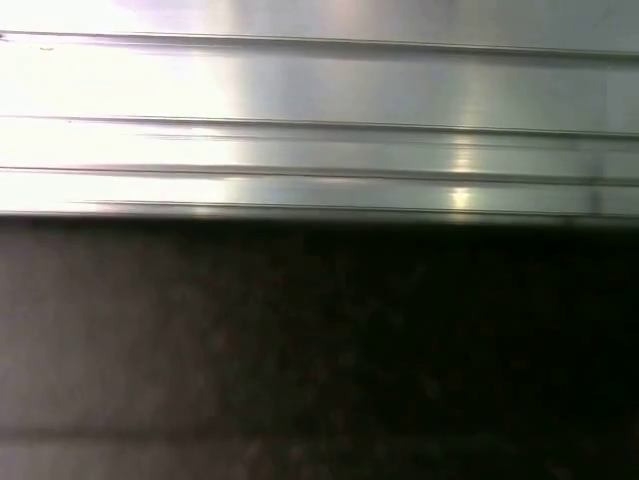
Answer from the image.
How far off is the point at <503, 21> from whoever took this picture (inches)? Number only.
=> 7.4
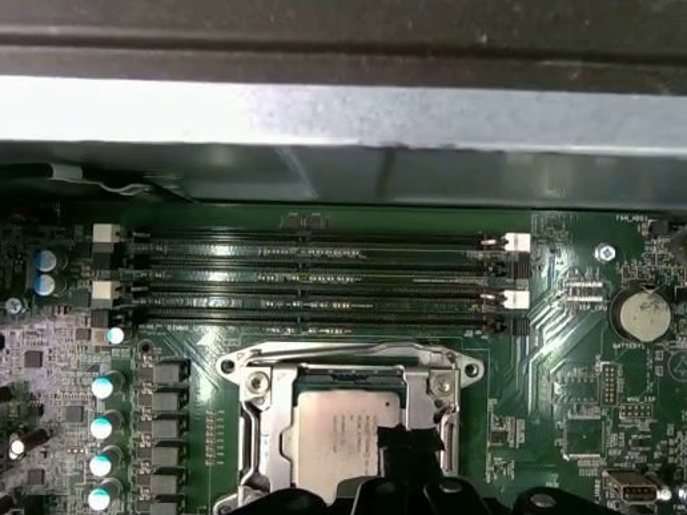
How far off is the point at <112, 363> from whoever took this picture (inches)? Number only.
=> 8.2
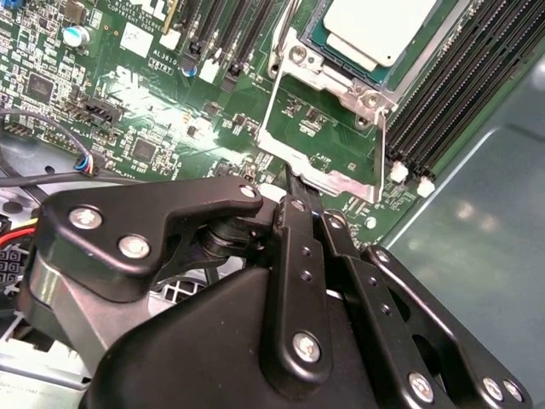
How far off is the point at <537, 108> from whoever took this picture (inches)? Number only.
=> 6.6
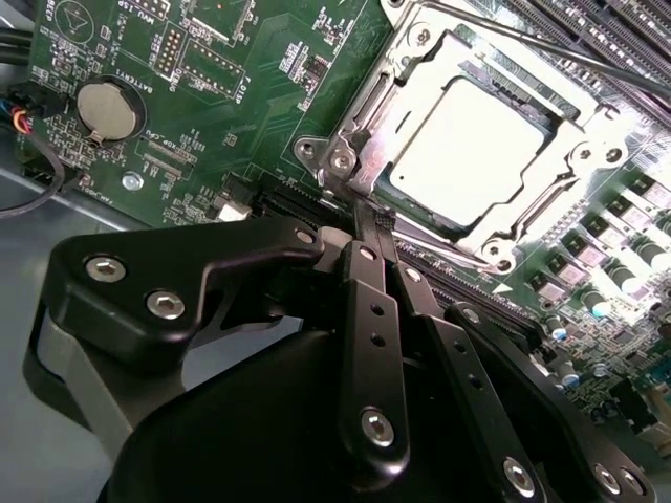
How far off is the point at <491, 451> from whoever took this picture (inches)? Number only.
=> 2.7
